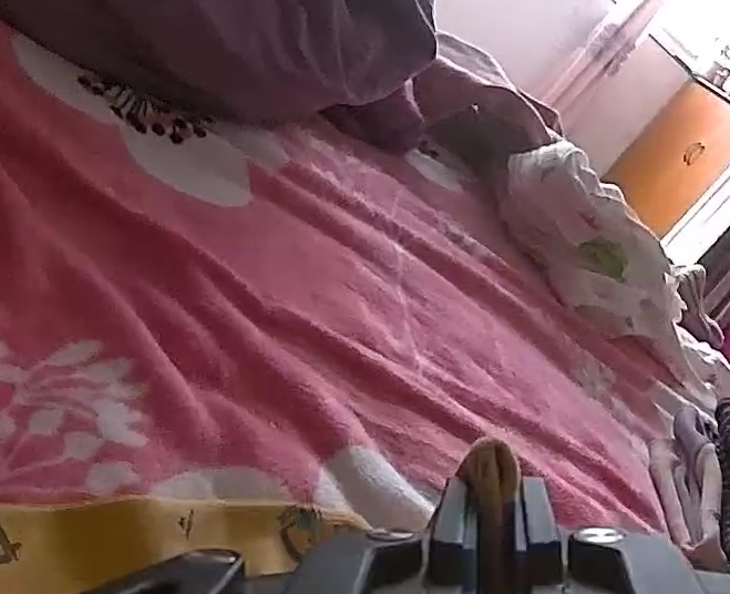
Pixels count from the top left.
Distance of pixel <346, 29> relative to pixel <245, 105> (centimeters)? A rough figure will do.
11 cm

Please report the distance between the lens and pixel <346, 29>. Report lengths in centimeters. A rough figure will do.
60 cm

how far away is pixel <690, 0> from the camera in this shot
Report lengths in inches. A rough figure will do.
127 in

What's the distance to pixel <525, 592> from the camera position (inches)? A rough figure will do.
4 in

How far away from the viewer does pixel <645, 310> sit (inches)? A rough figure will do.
30 in

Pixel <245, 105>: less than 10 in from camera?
No

